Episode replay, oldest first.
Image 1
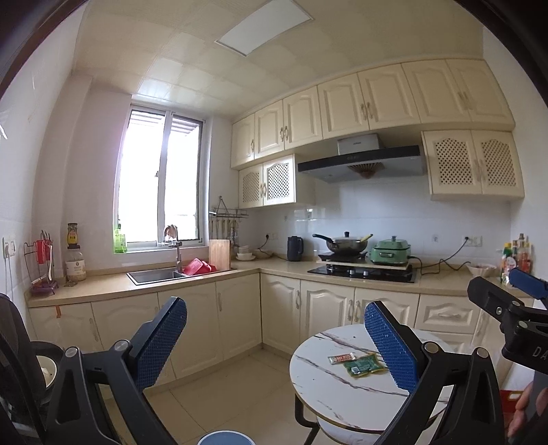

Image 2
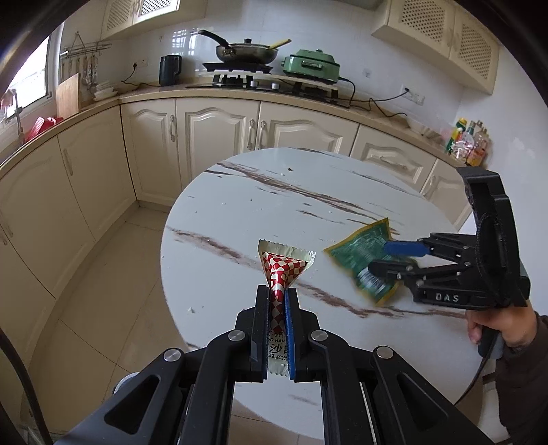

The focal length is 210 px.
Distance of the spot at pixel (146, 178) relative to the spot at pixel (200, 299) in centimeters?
Around 133 centimetres, point to point.
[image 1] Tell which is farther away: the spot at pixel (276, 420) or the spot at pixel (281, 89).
Probably the spot at pixel (281, 89).
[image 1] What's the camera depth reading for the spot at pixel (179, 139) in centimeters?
The camera is 214 centimetres from the spot at pixel (179, 139).
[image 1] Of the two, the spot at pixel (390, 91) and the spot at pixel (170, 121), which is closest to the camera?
The spot at pixel (390, 91) is closer.
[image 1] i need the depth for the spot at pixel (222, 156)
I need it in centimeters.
That's 241 centimetres.
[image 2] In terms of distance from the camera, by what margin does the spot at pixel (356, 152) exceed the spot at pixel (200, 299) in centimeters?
The spot at pixel (356, 152) sits 66 centimetres further back.
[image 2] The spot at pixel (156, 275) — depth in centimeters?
Depth: 106 centimetres.
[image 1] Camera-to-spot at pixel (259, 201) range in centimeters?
Roughly 235 centimetres from the viewpoint.
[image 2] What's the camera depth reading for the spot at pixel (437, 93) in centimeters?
98 centimetres.
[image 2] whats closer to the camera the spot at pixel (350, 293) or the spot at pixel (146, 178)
The spot at pixel (350, 293) is closest.
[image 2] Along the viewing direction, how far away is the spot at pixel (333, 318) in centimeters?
24 centimetres or so.
